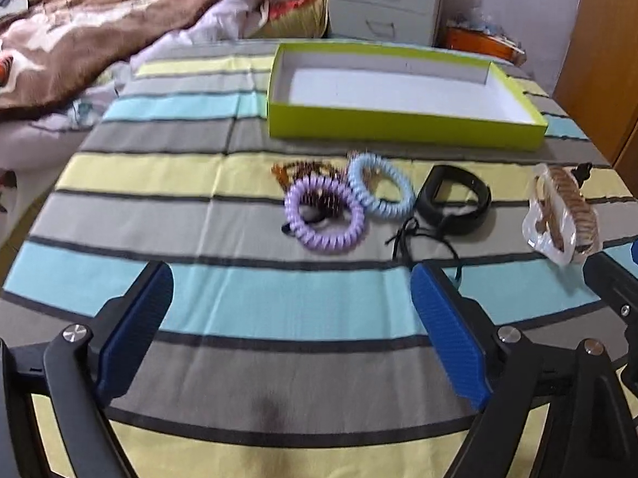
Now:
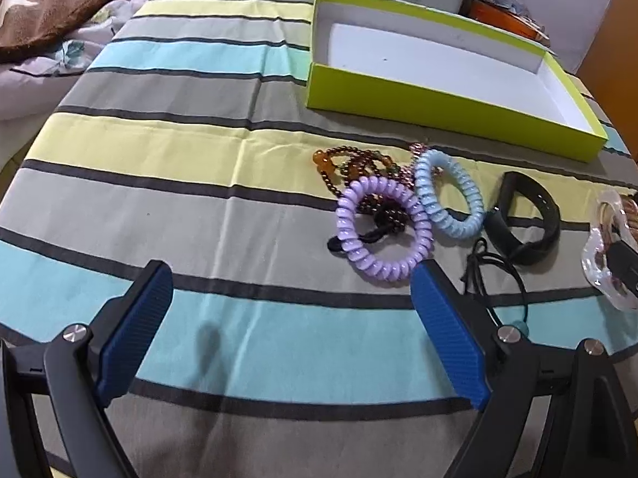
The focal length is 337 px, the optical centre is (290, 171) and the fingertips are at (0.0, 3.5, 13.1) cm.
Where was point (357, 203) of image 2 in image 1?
[301, 197]
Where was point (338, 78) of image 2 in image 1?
[292, 112]
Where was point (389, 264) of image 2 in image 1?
[327, 238]
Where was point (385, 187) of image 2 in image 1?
[323, 183]
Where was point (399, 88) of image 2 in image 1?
[346, 113]
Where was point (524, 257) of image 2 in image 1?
[452, 228]
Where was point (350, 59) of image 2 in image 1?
[308, 96]
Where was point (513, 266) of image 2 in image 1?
[444, 237]
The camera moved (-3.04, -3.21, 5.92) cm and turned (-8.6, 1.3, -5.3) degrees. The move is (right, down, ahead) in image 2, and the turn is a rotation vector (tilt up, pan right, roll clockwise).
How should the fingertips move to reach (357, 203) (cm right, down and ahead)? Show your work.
Match in image 1: (301, 197)
Lens distortion: small
Corrected for the turn = (301, 197) rotated by (8.6, -1.3, 5.3) degrees = (293, 147)
Shift in x = 293 - 357 = -64 px
Pixels from centre = 293 - 290 = 3 px
Depth = (focal length * move right - pixels from centre * move ahead) / shift = (337 * (-3.04) - 3 * 5.92) / (-64) = (-1024.48 - 17.76) / (-64) = -1042.24 / (-64) = 16.3 cm
Right of the camera = (x - centre x) * depth / focal length = (357 - 290) * 16.3 / 337 = 3.2 cm
Down from the camera = (y - centre y) * depth / focal length = (203 - 171) * 16.3 / 337 = 1.5 cm
From the fingertips = (right, down, depth) - fingertips = (3.2, 1.5, 16.3) - (0.0, 3.5, 13.1) = (3.2, -2.0, 3.2) cm
Between the fingers? no
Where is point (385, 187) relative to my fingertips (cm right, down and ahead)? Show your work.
Match in image 1: (323, 183)
Lens distortion: small
Corrected for the turn = (323, 183) rotated by (8.6, -1.3, 5.3) degrees = (317, 135)
Shift in x = 317 - 385 = -68 px
Pixels from centre = 317 - 290 = 27 px
Depth = (focal length * move right - pixels from centre * move ahead) / shift = (337 * (-3.04) - 27 * 5.92) / (-68) = (-1024.48 - 159.84) / (-68) = -1184.32 / (-68) = 17.4 cm
Right of the camera ≈ 5.1 cm
Down from the camera ≈ 0.8 cm
From the fingertips = (right, down, depth) - fingertips = (5.1, 0.8, 17.4) - (0.0, 3.5, 13.1) = (5.1, -2.7, 4.3) cm
Between the fingers? no
